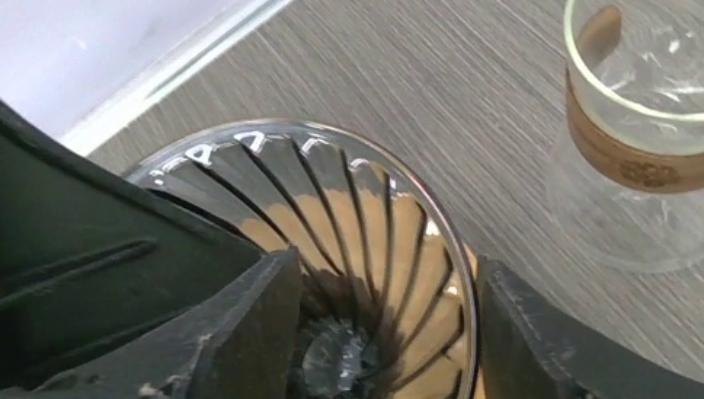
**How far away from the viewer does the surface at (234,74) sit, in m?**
0.403 metres.

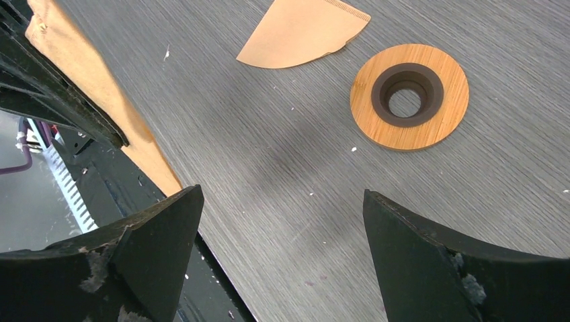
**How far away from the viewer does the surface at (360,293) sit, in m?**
0.270 metres.

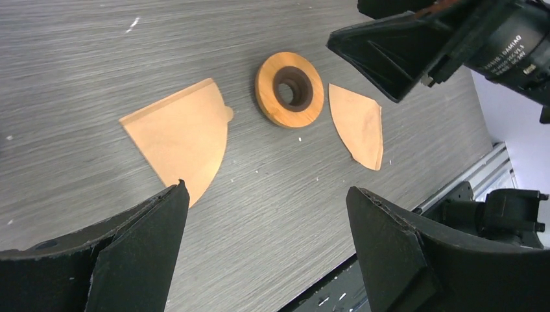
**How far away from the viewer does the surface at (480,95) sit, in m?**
0.656 metres.

